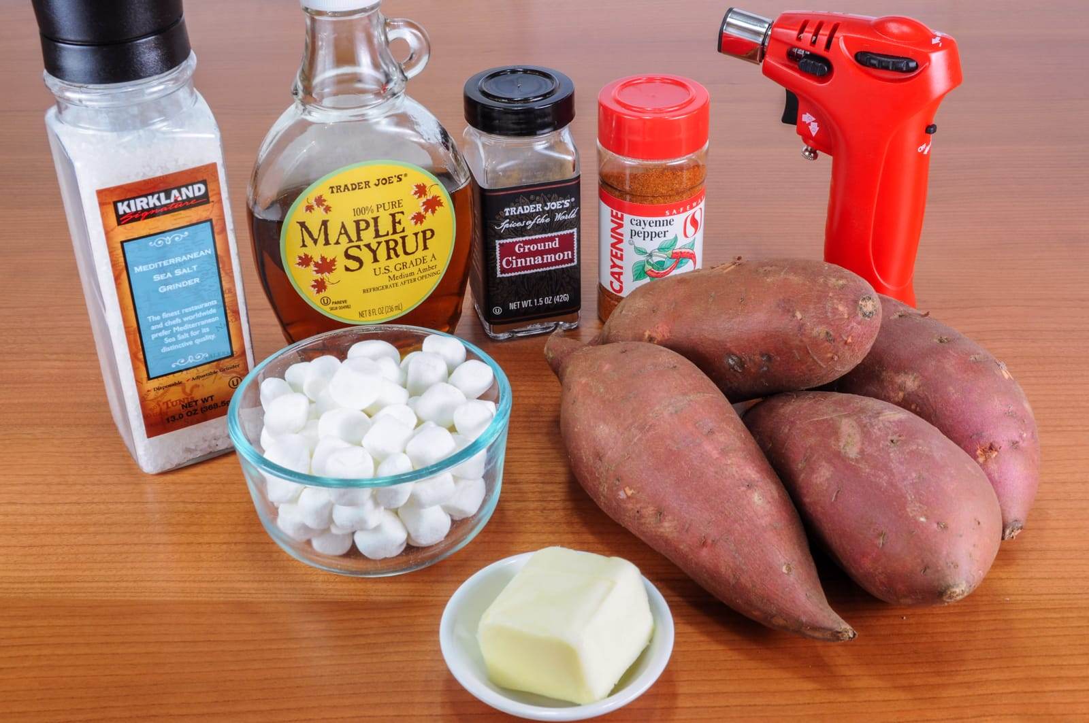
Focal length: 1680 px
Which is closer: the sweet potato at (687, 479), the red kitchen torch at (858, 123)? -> Going with the sweet potato.
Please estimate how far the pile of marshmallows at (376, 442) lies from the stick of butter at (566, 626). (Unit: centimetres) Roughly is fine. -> Roughly 13 cm in a straight line.
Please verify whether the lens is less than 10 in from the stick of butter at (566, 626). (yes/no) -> No.
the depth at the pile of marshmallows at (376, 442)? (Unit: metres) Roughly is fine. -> Around 0.71 m.
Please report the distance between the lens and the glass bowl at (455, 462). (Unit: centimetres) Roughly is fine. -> It's about 70 cm away.
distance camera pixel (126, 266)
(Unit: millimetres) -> About 734 mm.
